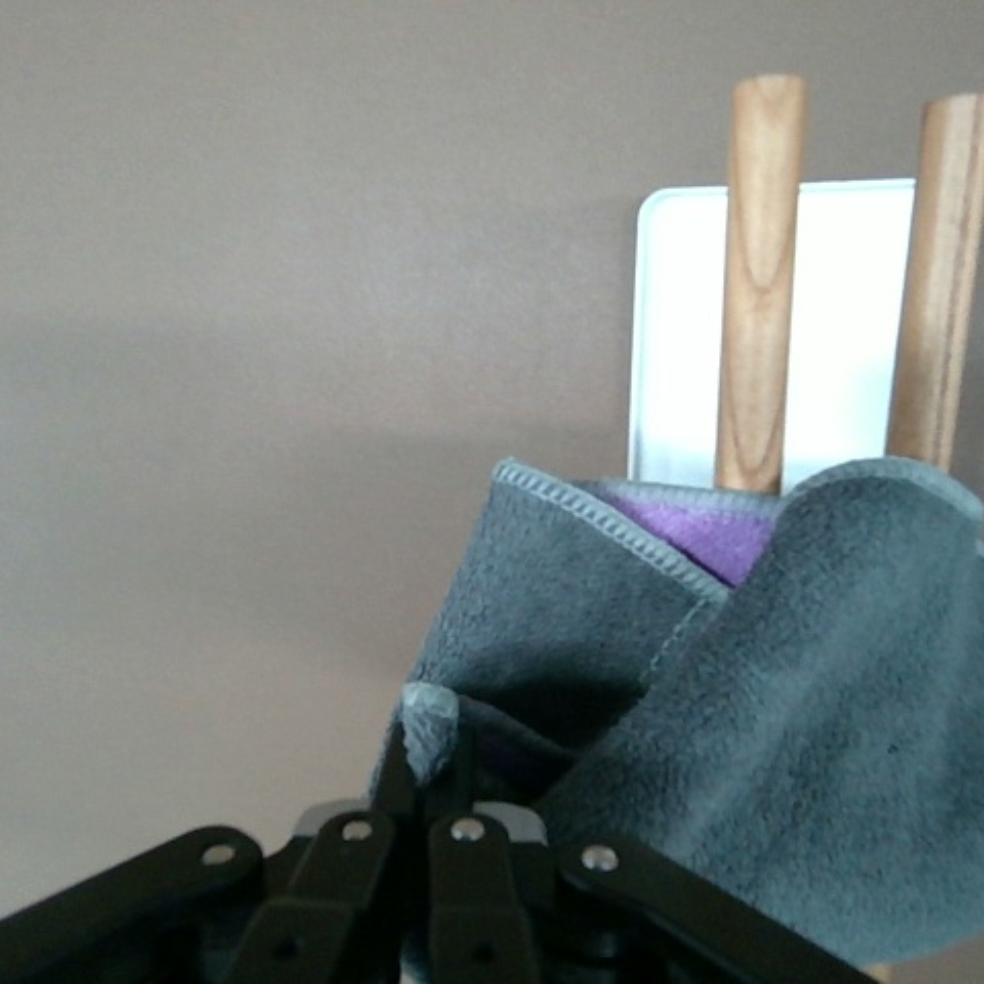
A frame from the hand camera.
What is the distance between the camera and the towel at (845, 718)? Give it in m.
0.17 m
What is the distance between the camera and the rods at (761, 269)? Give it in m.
0.16 m
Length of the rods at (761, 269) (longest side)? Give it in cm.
9 cm
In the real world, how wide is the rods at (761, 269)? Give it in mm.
13 mm
